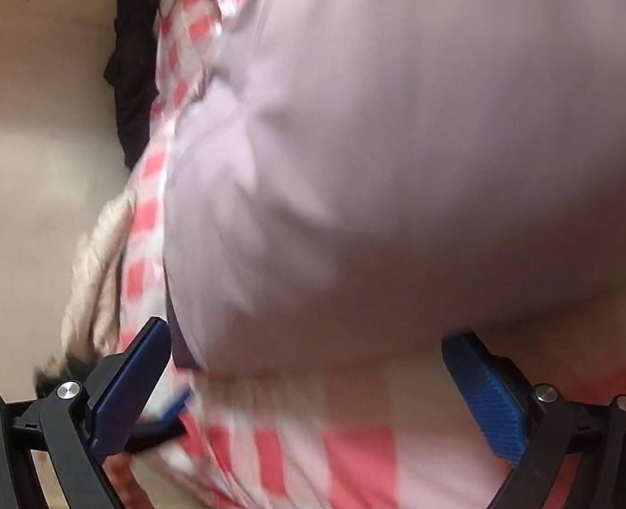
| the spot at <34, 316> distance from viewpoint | 610 millimetres |
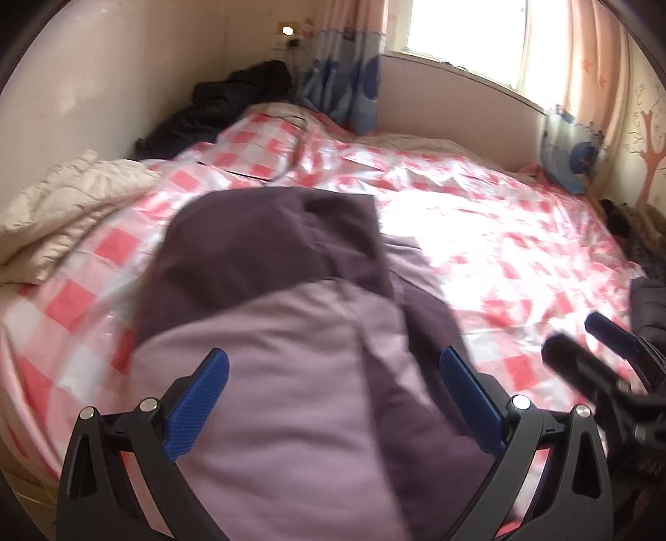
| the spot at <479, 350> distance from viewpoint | 319 millimetres |
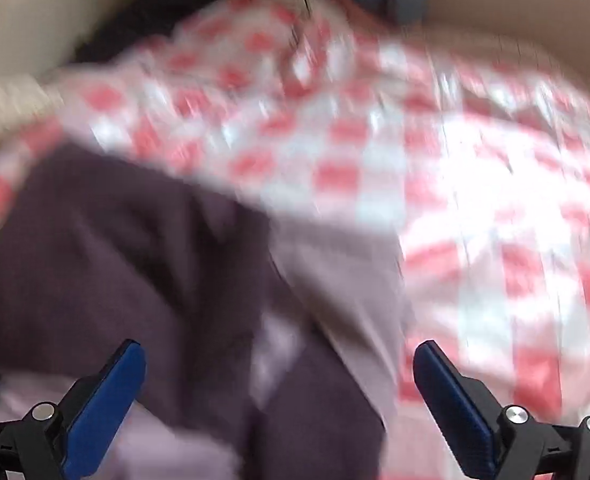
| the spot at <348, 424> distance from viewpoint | 123 millimetres |
